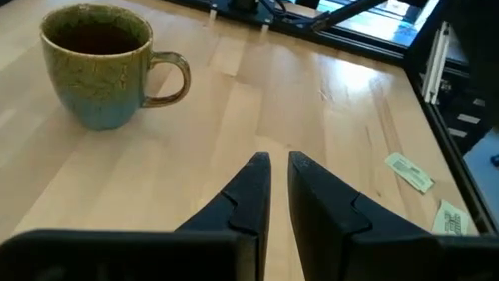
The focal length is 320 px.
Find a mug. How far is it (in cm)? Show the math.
Position in the image: (96, 37)
Edges: (89, 4), (135, 110)
Size in the image = √((135 - 89)² + (110 - 4)²) = 116 px
True size ≈ 12.3 cm
Distance from the camera = focal length · true size / size in the image = 320 · 12.3 / 116 = 33.9 cm
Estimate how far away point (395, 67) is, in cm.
65.7
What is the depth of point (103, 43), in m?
0.363
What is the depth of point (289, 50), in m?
0.605
